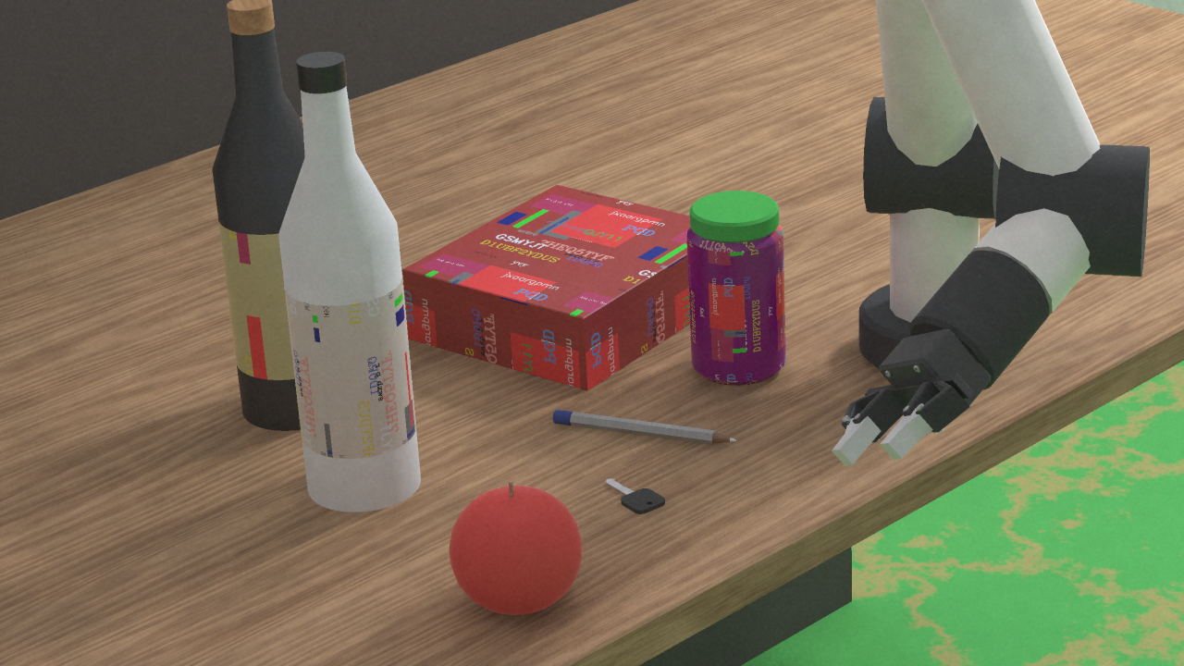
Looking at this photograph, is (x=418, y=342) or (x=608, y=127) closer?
(x=418, y=342)

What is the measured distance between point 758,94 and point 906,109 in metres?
0.64

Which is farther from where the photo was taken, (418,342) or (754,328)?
(418,342)

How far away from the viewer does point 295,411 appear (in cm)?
177.1

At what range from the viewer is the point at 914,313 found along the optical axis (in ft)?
5.90

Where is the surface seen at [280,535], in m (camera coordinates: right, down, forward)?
(-0.202, 0.131, 1.645)

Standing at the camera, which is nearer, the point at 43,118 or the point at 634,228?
the point at 634,228

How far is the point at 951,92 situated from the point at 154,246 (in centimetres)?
72.9

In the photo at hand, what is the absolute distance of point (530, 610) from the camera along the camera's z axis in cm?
152.3

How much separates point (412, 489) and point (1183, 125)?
877 millimetres

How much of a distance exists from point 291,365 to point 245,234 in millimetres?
102

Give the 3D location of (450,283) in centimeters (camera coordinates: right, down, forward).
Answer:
(-10.3, -3.6, 185.1)

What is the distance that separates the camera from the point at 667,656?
294.7 cm

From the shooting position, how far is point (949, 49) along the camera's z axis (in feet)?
5.16

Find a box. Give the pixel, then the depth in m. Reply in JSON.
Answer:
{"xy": [556, 287], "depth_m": 1.833}

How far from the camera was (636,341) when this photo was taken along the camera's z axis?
1846 mm

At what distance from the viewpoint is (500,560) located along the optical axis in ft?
4.92

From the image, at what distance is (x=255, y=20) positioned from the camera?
1.67m

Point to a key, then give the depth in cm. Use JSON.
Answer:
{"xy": [637, 498], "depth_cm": 165.9}
